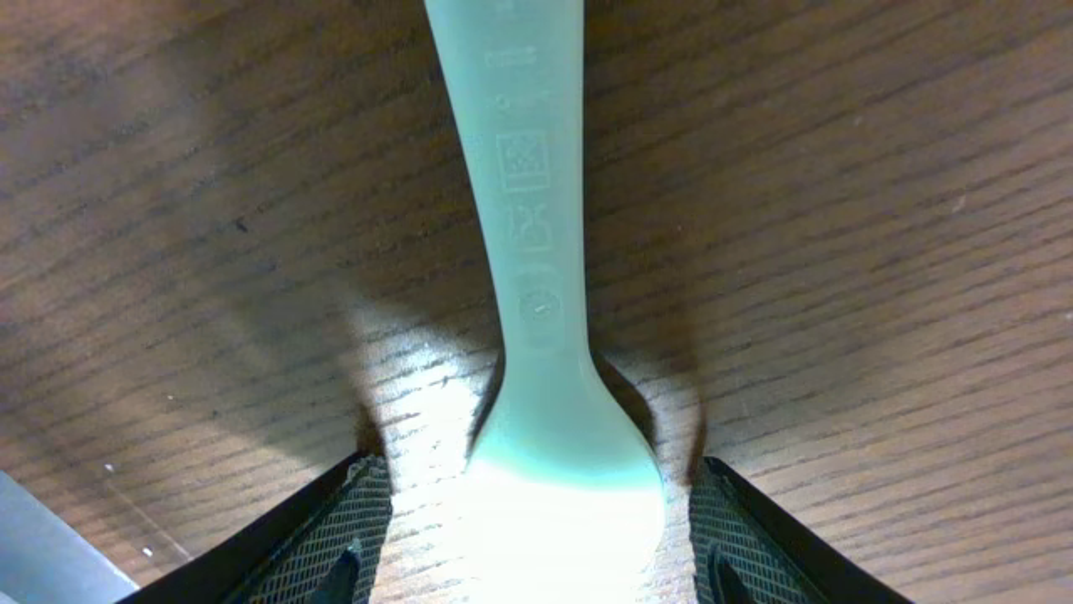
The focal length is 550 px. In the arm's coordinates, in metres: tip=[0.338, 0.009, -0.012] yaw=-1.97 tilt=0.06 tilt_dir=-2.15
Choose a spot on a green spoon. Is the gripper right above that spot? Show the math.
Green spoon: pixel (564, 480)
Going straight down, the gripper lands at: (530, 499)
Gap right in the image ≈ 0.006 m
Gap up in the image ≈ 0.007 m
Image right, in the arm's axes = (cos(yaw), sin(yaw)) = (cos(-1.97), sin(-1.97)) = (-0.389, -0.921)
Image up, in the arm's axes = (-sin(yaw), cos(yaw)) = (0.921, -0.389)
Move = gap right × image right + gap up × image up = 0.006 × (-0.389, -0.921) + 0.007 × (0.921, -0.389) = (0.004, -0.008) m
Goal = tip + move = (0.338, 0.009) + (0.004, -0.008) = (0.342, 0.001) m
Length of the move = √(0.004² + (-0.008)²) = 0.009 m
Lined up (within 0.02 m)? 0.009 < 0.02, so yes
